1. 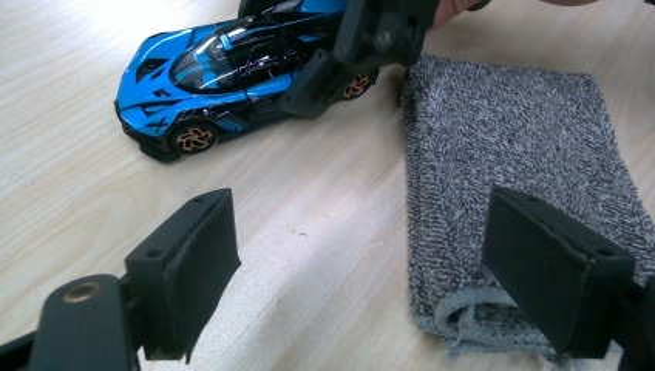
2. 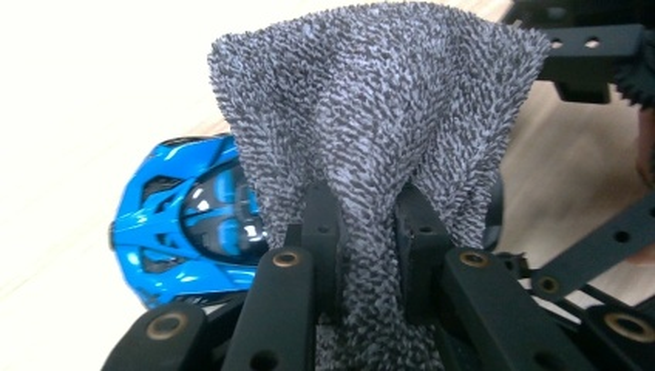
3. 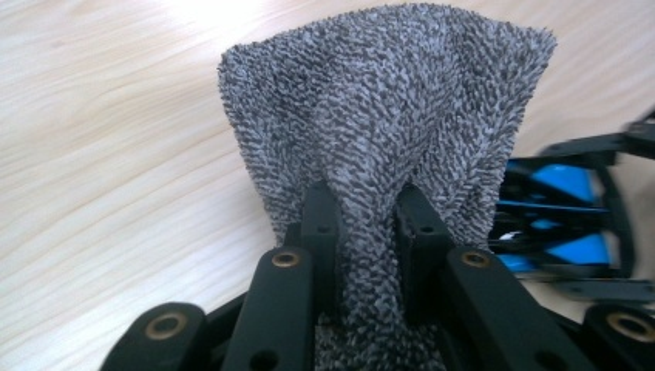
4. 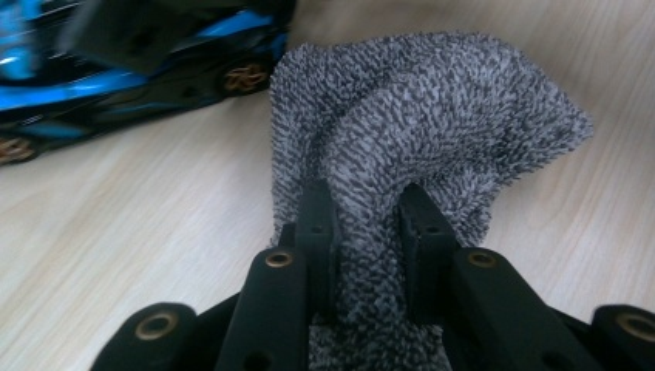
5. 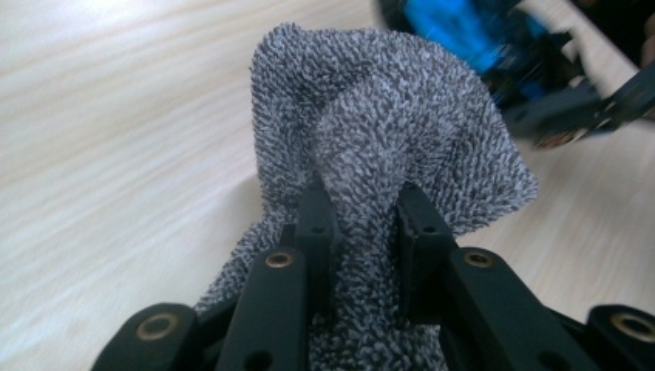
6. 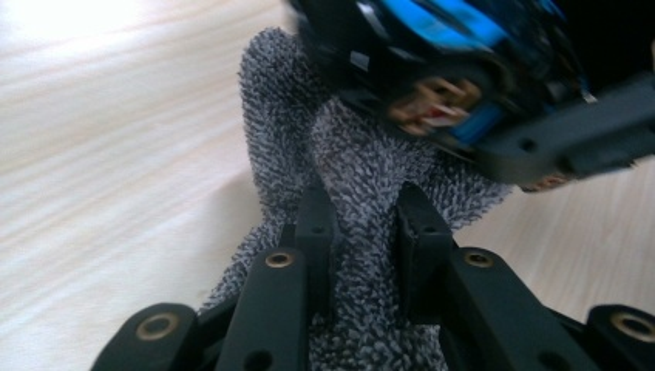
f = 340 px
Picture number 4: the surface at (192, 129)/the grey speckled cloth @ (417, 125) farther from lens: the surface at (192, 129)
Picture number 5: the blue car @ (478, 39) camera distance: 14.0 cm
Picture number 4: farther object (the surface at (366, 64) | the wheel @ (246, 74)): the wheel @ (246, 74)
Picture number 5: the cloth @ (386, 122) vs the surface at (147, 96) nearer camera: the cloth @ (386, 122)
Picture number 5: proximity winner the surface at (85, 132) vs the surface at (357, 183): the surface at (357, 183)
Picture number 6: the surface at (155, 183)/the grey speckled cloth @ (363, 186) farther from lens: the surface at (155, 183)
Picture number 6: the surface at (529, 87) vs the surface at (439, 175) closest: the surface at (529, 87)
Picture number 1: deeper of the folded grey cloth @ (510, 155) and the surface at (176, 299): the folded grey cloth @ (510, 155)
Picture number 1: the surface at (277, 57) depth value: 17.1 cm
